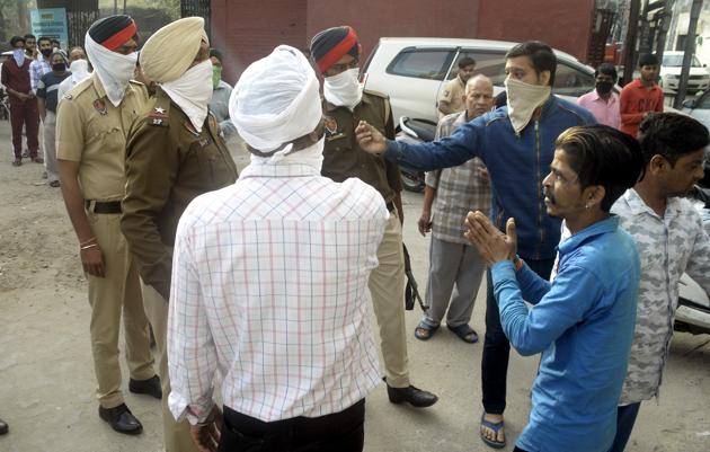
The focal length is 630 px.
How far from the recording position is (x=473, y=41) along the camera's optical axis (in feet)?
28.7

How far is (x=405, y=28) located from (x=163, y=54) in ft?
33.9

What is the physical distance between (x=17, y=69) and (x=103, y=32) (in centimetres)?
812

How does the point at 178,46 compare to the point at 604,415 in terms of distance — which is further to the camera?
the point at 178,46

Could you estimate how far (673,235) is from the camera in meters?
2.28

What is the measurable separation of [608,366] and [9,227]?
20.5 feet

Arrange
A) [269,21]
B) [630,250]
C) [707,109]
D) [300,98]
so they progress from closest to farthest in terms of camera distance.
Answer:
[300,98]
[630,250]
[707,109]
[269,21]

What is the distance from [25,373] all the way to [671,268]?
3458mm

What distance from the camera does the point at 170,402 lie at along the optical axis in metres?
1.74

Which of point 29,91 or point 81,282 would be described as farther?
point 29,91

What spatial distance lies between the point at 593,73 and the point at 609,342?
24.3 feet

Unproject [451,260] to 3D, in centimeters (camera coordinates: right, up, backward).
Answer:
(64, -23, -417)

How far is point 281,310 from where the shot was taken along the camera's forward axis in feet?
5.17

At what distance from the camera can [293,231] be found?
1.54 m

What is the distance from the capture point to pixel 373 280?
334 centimetres

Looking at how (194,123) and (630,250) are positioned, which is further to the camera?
(194,123)

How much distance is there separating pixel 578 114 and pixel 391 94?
235 inches

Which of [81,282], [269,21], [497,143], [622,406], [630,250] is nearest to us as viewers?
[630,250]

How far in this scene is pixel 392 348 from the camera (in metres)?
3.37

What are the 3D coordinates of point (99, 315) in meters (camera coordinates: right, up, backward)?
(-1.27, -0.44, -3.15)

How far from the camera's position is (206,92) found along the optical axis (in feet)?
8.79

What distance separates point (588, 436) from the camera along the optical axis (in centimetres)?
194

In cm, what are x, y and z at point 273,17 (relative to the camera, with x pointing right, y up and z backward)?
(-188, 480, -1455)
